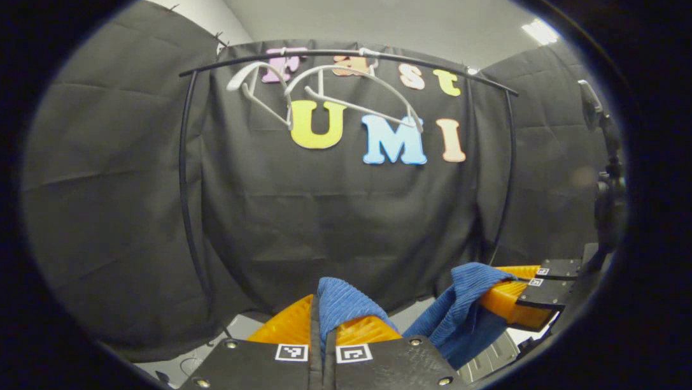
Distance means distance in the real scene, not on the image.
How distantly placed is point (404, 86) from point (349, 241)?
112.3 centimetres

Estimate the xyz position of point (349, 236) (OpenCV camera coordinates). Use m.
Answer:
(0.023, 0.246, 1.053)

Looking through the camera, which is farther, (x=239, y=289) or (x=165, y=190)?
(x=239, y=289)

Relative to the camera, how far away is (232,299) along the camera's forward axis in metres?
0.93

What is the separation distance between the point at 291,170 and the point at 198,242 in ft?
2.25

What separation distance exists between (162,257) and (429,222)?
1426 mm

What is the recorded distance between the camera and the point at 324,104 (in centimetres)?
100.6

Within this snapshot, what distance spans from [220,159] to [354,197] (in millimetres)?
767

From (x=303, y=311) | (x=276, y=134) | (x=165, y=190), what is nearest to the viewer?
(x=303, y=311)

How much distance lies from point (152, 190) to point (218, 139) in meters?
0.50

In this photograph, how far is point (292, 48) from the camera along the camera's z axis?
1.00 m

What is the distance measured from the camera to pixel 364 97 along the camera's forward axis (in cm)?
106.6

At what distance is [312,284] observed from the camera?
3.402 feet

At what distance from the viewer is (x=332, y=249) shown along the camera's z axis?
3.417 feet

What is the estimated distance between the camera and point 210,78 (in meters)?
0.87

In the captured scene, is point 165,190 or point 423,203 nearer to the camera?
point 165,190

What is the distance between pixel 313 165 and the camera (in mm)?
1012

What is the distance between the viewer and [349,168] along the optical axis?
1039 millimetres

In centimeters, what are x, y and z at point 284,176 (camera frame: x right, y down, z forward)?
(-30.8, -10.4, 99.2)

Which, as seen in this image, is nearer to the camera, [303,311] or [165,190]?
[303,311]

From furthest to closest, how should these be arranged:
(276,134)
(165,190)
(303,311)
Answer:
(276,134)
(165,190)
(303,311)

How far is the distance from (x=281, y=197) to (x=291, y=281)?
1.777ft

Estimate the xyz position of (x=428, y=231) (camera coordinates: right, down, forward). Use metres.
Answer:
(0.499, 0.244, 1.132)
